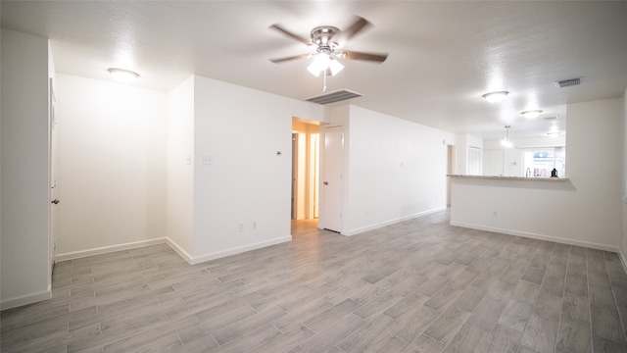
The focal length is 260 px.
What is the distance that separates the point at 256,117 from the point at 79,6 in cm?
234

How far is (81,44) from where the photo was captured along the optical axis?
267cm

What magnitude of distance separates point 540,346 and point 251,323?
2250 mm

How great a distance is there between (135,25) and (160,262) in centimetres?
288

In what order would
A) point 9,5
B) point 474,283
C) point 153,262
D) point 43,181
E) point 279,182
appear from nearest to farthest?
point 9,5 → point 43,181 → point 474,283 → point 153,262 → point 279,182

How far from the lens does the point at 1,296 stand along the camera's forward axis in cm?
237

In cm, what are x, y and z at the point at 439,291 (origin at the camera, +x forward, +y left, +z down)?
(282, -135, 123)

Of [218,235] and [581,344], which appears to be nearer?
[581,344]

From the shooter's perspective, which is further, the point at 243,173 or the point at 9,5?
the point at 243,173

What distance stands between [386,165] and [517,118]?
319 cm

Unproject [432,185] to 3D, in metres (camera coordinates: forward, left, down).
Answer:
(7.81, -3.54, 0.28)

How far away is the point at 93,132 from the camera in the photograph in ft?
12.5

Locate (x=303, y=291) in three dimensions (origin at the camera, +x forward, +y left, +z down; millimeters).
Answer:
(2795, 109, 1225)

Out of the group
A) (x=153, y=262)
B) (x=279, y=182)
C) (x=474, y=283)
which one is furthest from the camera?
(x=279, y=182)

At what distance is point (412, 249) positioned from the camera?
13.9 ft

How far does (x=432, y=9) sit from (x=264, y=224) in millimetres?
3525

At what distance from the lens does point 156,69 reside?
3.32 meters

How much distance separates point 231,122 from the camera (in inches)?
153

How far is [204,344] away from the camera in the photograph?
6.46ft

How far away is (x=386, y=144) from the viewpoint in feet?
19.7

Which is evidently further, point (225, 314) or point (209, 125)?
point (209, 125)

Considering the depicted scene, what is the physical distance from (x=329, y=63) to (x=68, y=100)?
3.73 meters

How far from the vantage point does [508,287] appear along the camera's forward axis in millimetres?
2924
